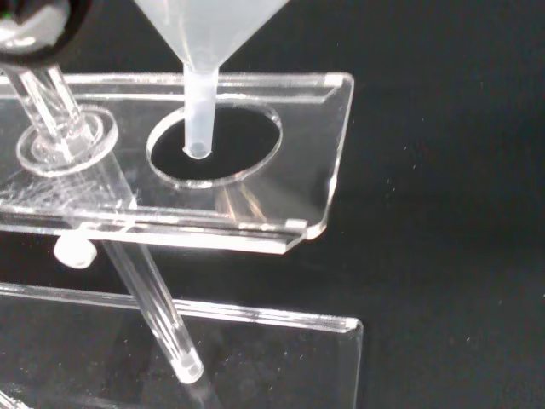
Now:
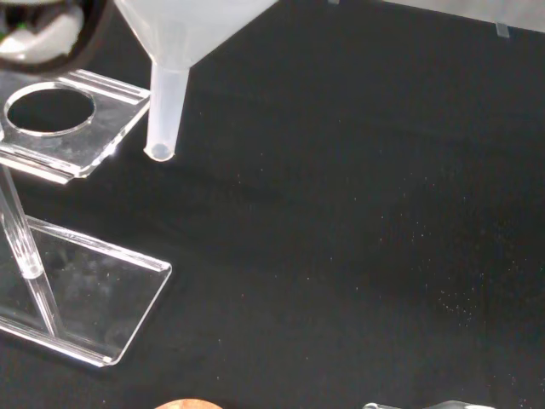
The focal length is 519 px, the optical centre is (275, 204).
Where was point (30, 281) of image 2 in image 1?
[190, 386]
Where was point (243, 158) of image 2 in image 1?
[388, 161]
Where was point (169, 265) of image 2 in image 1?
[356, 321]
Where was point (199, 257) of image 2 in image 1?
[390, 303]
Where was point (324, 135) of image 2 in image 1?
[477, 108]
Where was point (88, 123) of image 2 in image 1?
[277, 150]
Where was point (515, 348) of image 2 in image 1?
out of view
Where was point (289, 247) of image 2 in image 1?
[503, 261]
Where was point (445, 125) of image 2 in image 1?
out of view
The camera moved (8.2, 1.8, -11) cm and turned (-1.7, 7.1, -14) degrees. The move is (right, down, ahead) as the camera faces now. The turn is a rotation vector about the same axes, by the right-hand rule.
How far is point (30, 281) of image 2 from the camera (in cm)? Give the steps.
In image 1: (190, 386)
Lens distortion: small
With the camera's turn undone = (190, 386) rotated by (1.7, -7.1, 14) degrees = (83, 340)
Parallax in y = 340 − 281 = 59 px
Pixels from centre = 340 − 204 = 136 px
Depth = (focal length × move down − pixels from centre × move ahead) ÷ parallax = (519 × 1.8 − 136 × (-11)) ÷ 59 = (934.2 − (-1496)) ÷ 59 = 2430.2 ÷ 59 = 41.2 cm
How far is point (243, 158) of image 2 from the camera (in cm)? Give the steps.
In image 1: (388, 161)
Lens distortion: small
With the camera's turn undone = (388, 161) rotated by (1.7, -7.1, 14) degrees = (332, 167)
Parallax in x = 332 − 243 = 89 px
Pixels from centre = 332 − 275 = 57 px
Depth = (focal length × move right − pixels from centre × move ahead) ÷ parallax = (519 × 8.2 − 57 × (-11)) ÷ 89 = (4255.8 − (-627)) ÷ 89 = 4882.8 ÷ 89 = 54.9 cm
